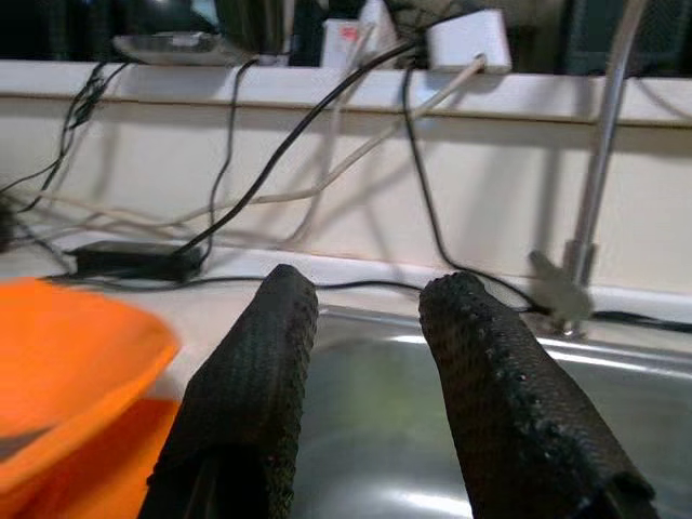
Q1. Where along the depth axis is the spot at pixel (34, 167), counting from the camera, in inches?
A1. Approximately 22.4 inches.

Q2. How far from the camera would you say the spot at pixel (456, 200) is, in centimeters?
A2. Approximately 47.0 centimeters.

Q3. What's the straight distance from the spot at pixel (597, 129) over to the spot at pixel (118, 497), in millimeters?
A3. Approximately 424 millimeters.

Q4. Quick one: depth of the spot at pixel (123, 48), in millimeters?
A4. Approximately 446 millimeters.

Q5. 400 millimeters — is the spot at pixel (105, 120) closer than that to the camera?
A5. No.

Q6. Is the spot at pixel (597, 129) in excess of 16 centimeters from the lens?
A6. Yes.

